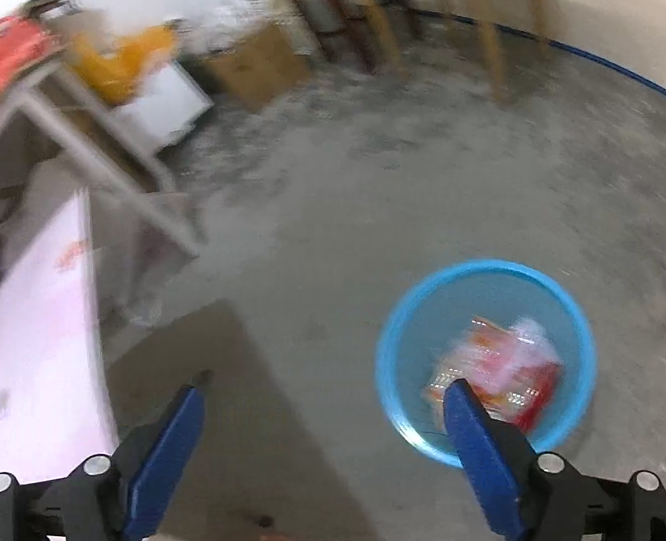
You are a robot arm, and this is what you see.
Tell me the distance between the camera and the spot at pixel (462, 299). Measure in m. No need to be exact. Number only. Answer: 0.49
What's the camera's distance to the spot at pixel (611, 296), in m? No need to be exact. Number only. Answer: 0.54
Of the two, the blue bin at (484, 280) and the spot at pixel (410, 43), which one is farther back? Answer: spot at pixel (410, 43)
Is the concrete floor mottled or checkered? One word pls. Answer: Mottled
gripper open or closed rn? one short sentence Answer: The gripper is open.
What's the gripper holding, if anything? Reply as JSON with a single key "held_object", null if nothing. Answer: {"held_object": null}
